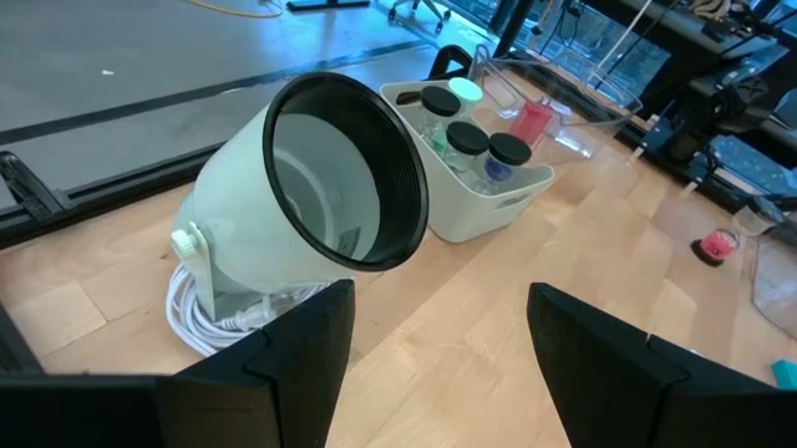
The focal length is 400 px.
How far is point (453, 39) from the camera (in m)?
3.124
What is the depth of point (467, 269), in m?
0.426
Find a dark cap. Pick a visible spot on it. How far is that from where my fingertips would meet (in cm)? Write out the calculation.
Where the fingertips would meet: at (439, 298), depth: about 11.0 cm
Dark cap: at (466, 137), depth: about 40.2 cm
Ahead = object depth - fingertip depth = 40.2 - 11.0 = 29.2 cm
Right of the fingertips: about 5.4 cm
Down from the fingertips: about -10.9 cm
Total distance = sqrt(ahead^2 + right^2 + down^2) = sqrt(29.2^2 + 5.4^2 + (-10.9)^2) = 31.6 cm
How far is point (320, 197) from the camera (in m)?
0.300
